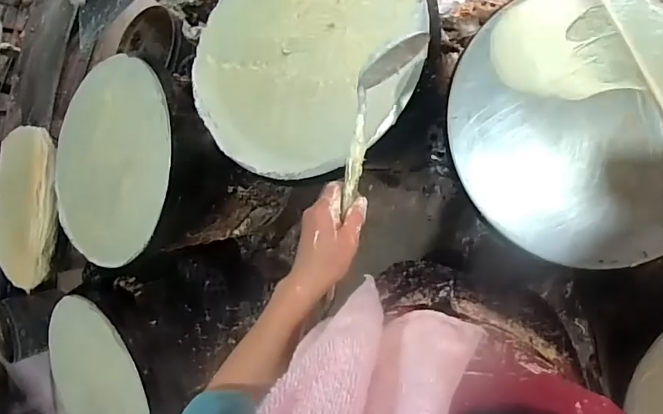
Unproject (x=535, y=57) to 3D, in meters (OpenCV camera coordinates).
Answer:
(0.245, -0.194, 0.541)

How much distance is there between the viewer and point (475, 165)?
0.582m

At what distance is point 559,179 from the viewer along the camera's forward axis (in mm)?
536

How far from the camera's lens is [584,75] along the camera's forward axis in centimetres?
51.1

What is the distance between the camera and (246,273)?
4.184 feet

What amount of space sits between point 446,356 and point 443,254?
1064mm

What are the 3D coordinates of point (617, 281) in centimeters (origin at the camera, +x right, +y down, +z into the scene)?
(47.6, 12.7, 69.0)

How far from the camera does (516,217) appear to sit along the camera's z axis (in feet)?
1.845

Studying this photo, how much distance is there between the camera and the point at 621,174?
502mm

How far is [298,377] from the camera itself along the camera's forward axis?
11.33 inches

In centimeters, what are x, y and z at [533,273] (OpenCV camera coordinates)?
(55.0, 18.5, 121.2)

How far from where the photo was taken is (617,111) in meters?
0.501

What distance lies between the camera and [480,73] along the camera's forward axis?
0.583m
